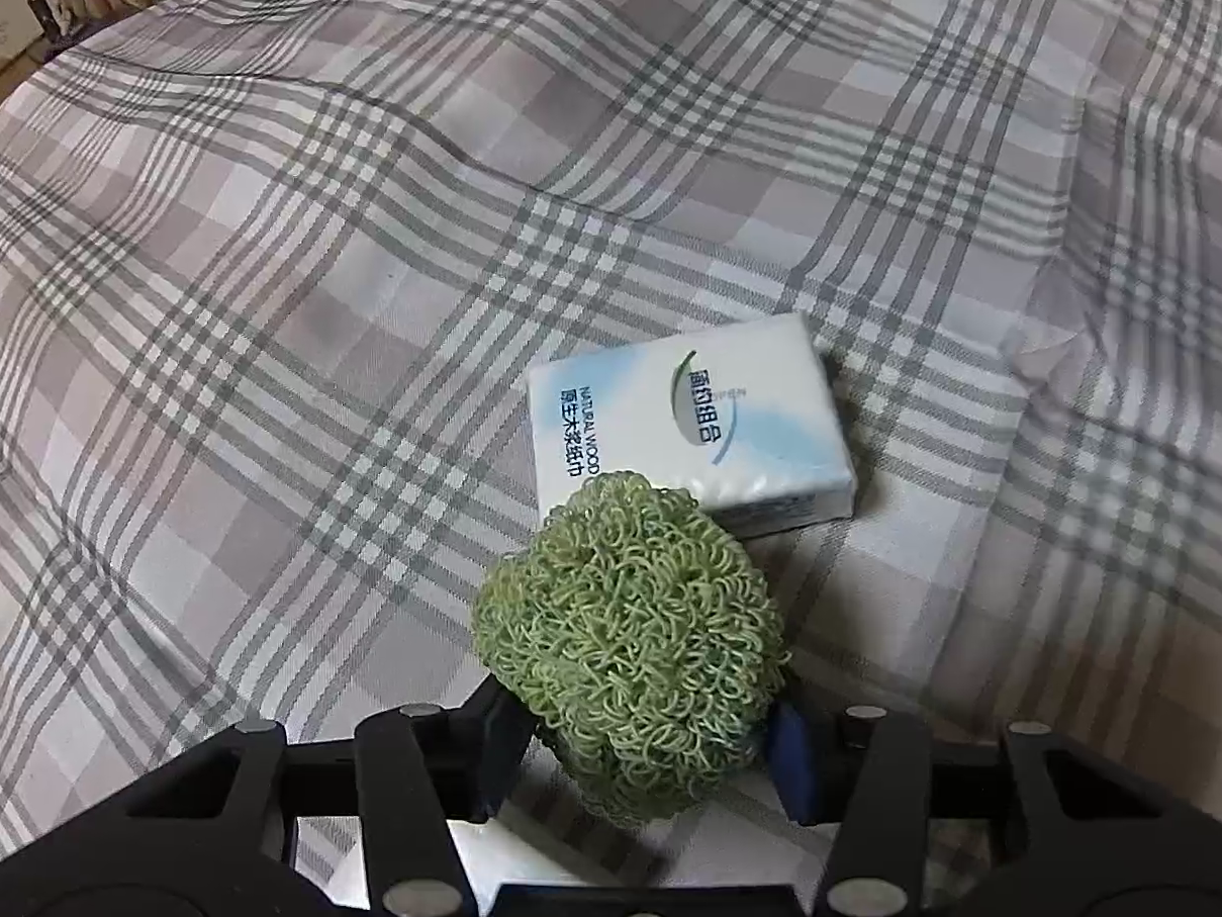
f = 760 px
- Jaw opening for the green plush at pixel (x=632, y=625) in millimetres?
- Approximately 45 mm.
- Order the green plush at pixel (x=632, y=625) and the plaid cloth at pixel (x=1082, y=141) by distance to the camera: which is closest?
- The green plush.
- Q: distance between the green plush at pixel (x=632, y=625) and the plaid cloth at pixel (x=1082, y=141) in millimetres?
- Approximately 276 mm.
